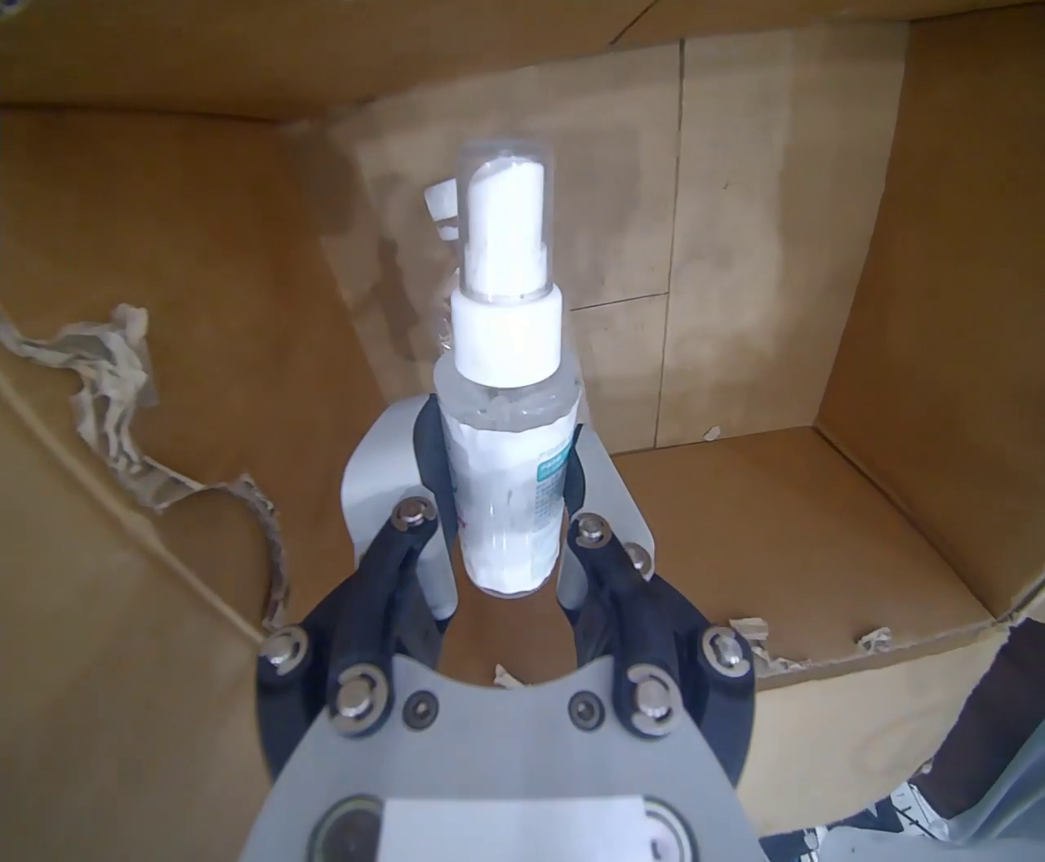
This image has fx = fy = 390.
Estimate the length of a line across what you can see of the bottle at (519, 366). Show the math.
Actual size ~ 3.8 cm
Edge pixels: (435, 378), (575, 359)
Size in pixels = sqrt((575 - 435)**2 + (378 - 359)**2) = 141 px
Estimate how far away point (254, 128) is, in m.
0.14
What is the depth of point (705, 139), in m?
0.17
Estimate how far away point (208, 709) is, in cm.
10.0
